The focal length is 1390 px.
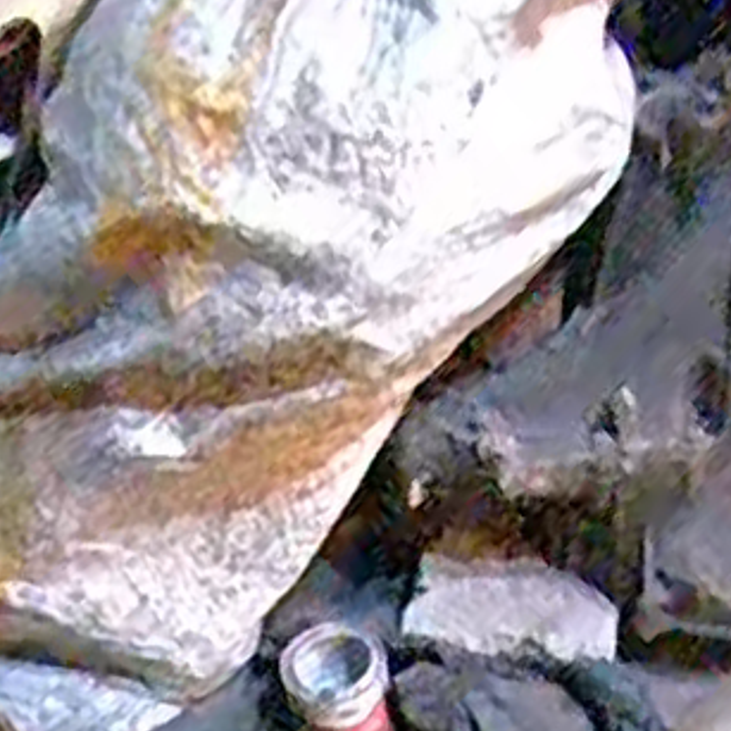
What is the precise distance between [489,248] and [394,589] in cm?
35.2

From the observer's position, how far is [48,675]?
101.6cm

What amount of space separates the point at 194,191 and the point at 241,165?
0.030 meters

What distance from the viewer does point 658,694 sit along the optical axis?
985 mm

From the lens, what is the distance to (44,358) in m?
0.886

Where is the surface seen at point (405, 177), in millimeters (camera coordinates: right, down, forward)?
(22, -97, 730)

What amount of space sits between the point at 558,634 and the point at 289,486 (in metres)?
0.237

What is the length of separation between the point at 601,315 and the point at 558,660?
10.42 inches

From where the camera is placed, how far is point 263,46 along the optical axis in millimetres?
714

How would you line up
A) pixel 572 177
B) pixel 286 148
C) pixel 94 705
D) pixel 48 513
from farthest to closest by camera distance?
1. pixel 94 705
2. pixel 48 513
3. pixel 572 177
4. pixel 286 148

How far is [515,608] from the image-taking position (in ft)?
3.400

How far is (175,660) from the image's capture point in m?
1.001

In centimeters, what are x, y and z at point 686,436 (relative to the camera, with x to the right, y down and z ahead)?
(22.7, 5.0, 96.3)

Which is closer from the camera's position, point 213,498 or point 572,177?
point 572,177

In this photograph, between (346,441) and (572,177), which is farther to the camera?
(346,441)

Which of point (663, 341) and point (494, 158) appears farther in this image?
point (663, 341)

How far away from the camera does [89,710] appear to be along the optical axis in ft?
3.348

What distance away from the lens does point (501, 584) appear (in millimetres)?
1049

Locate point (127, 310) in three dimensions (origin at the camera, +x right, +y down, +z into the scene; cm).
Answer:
(-13.6, -3.1, 82.8)

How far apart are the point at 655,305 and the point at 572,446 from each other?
0.114 metres

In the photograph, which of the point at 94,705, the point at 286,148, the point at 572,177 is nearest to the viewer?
the point at 286,148

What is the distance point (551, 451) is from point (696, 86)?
0.866 feet

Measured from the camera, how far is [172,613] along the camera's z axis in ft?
3.217
